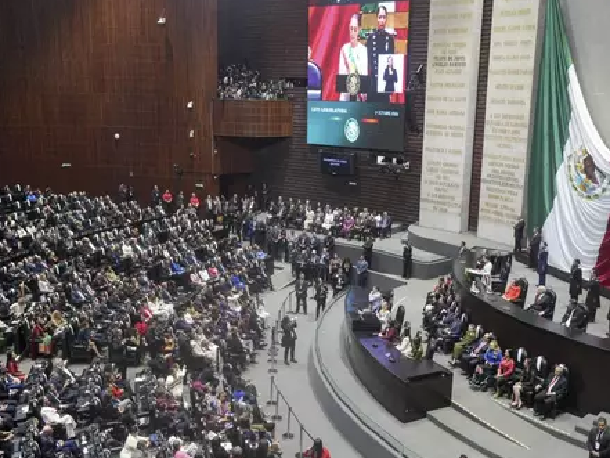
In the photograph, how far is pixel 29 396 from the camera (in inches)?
433

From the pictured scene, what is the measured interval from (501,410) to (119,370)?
7097mm

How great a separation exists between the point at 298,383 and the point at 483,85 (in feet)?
38.9

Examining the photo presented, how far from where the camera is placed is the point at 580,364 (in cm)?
1175

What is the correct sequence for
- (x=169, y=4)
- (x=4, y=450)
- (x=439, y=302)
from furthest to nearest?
(x=169, y=4), (x=439, y=302), (x=4, y=450)

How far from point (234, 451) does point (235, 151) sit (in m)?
17.9

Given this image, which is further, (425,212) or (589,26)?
(425,212)

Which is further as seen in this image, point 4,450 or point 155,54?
point 155,54

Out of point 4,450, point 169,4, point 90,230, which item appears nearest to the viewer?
point 4,450

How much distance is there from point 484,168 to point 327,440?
1136cm

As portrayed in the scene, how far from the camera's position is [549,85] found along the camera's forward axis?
59.3 feet

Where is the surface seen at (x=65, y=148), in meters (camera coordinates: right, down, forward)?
(-9.07, -3.04, 26.40)

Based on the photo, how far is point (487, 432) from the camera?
11.6 meters

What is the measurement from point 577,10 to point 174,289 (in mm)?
12312

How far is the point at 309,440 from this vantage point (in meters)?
12.7

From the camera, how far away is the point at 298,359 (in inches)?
635

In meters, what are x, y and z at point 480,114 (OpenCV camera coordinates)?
(5.52, -3.61, 21.96)

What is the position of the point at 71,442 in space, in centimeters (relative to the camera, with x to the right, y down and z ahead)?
(-341, 311, 1017)

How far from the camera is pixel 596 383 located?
38.0ft

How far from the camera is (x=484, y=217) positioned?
842 inches

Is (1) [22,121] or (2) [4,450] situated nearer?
(2) [4,450]

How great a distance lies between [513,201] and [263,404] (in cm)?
1044

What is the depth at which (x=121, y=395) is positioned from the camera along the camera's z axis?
39.0 ft
